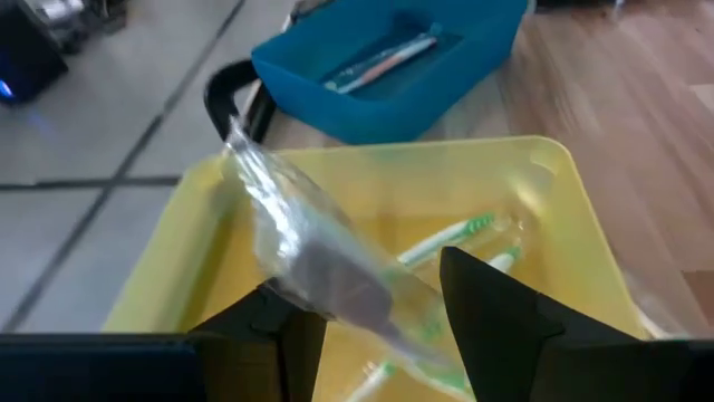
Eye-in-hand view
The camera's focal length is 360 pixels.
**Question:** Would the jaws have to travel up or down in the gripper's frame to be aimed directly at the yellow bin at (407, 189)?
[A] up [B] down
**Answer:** [B] down

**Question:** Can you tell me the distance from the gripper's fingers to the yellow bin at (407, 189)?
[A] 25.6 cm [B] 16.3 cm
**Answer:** [B] 16.3 cm

